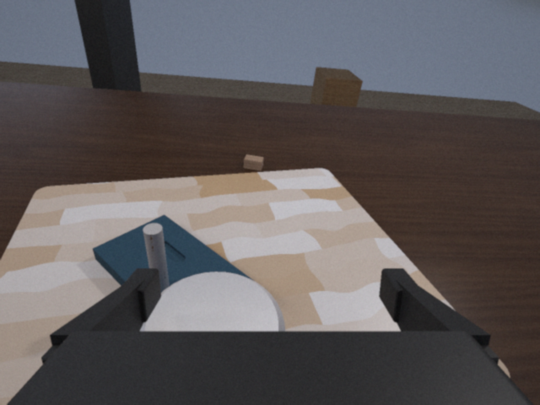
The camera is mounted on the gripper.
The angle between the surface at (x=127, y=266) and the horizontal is 0 deg.
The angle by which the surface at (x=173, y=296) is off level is 0 deg.
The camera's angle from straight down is 56 deg.
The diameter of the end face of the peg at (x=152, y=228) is 1.5 centimetres.
